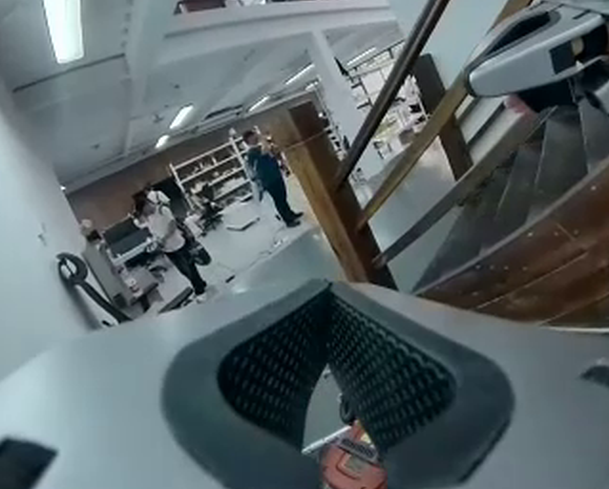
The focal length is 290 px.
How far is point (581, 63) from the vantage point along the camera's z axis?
4.56 inches

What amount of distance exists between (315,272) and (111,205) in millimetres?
5097

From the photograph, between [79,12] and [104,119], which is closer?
[79,12]

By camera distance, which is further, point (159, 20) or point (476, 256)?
point (159, 20)

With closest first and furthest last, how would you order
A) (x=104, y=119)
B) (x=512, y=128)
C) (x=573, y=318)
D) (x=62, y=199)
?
(x=512, y=128) < (x=573, y=318) < (x=62, y=199) < (x=104, y=119)

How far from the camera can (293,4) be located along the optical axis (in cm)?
294.0

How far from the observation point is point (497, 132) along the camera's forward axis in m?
1.81

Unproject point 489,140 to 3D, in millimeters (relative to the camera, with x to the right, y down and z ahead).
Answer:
(1464, -734, 1892)

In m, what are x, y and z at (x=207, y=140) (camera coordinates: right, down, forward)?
(-2.117, -2.108, 5.706)

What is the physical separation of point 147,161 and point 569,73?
6.62 meters

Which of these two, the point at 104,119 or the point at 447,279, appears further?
the point at 104,119

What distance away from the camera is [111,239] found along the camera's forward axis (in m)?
4.92

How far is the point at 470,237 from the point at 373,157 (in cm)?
340.3

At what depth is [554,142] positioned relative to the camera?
3.549 feet

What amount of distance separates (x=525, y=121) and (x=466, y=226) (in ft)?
3.79

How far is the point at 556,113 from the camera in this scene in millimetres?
1309

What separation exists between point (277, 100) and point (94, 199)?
14.544 feet

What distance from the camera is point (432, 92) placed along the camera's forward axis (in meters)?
1.83

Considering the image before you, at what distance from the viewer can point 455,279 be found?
47.51 inches

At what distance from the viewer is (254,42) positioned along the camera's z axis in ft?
9.24

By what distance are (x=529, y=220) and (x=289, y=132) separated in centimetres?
98.5

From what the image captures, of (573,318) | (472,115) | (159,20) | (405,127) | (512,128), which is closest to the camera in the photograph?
(512,128)

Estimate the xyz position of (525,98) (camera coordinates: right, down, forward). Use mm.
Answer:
(172, -100, 164)
